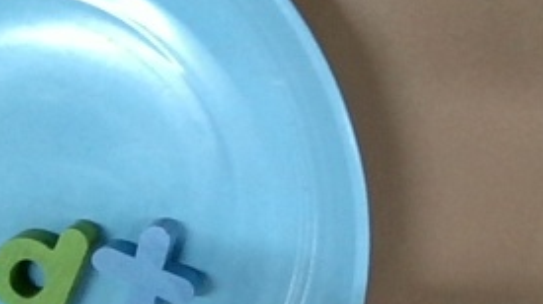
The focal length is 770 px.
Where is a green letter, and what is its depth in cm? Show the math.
Pixel: (58, 257)
Endpoints: (7, 243), (80, 279)
Span in pixels = √((80 - 7)² + (279 - 243)²) = 81 px
Actual span ≈ 2.3 cm
Depth = focal length · actual span / span in pixels = 770 · 2.3 / 81 = 21.9 cm
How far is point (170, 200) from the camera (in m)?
0.215
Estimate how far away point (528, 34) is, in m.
0.198
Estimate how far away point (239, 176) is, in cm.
21.1
